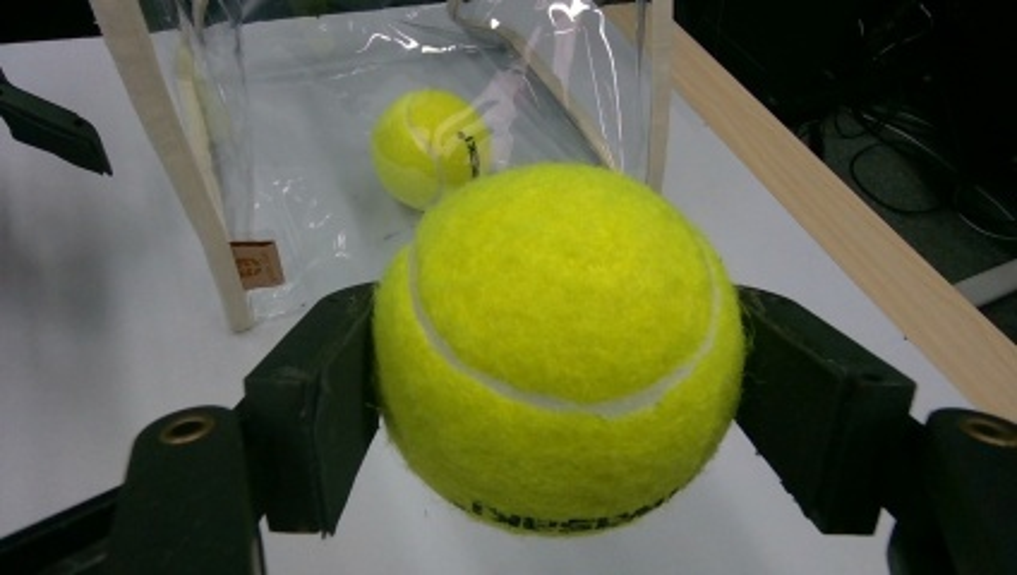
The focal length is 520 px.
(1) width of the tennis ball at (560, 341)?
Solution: roughly 0.048m
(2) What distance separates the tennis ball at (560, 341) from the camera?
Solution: roughly 0.055m
